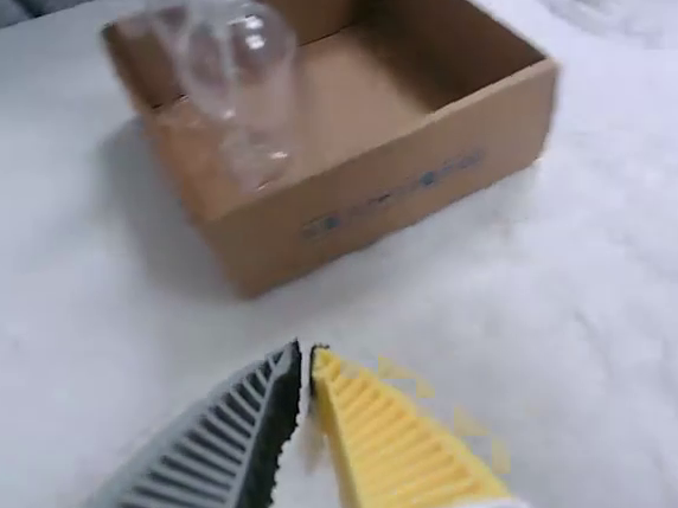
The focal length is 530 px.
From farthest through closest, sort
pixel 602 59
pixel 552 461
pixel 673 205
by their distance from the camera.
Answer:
1. pixel 602 59
2. pixel 673 205
3. pixel 552 461

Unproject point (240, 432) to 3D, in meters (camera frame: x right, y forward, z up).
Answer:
(-0.018, 0.099, -0.033)

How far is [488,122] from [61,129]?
0.858 feet

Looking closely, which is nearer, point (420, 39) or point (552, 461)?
point (552, 461)

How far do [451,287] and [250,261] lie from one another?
92mm

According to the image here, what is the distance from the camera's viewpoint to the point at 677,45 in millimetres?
331

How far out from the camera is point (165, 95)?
1.104 ft

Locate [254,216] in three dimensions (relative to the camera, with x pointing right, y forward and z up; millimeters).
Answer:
(-34, 217, 15)

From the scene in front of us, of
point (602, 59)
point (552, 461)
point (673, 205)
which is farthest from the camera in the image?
point (602, 59)

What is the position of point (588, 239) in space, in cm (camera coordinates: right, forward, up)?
(11.8, 25.3, 0.7)

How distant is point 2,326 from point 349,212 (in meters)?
0.175

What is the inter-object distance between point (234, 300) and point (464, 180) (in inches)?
5.00

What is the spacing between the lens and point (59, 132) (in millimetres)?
337

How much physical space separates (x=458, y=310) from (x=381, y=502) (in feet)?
0.533

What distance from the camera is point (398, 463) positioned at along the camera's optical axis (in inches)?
3.63

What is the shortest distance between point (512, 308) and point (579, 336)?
2.9 cm

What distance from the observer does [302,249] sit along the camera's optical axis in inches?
9.64

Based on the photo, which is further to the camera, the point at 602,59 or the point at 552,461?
the point at 602,59

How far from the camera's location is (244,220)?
217 mm

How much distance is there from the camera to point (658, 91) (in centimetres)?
30.8

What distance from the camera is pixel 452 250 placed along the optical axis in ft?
0.844

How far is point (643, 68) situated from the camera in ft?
1.057
